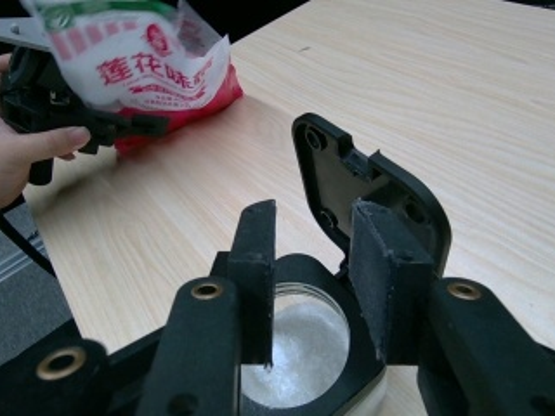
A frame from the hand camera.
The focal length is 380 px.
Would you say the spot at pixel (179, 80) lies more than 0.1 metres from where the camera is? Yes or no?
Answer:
yes
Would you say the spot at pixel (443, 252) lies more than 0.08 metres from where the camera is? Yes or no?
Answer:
yes
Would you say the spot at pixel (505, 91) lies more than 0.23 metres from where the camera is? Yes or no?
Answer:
yes
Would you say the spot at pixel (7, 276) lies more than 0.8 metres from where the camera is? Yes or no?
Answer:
yes
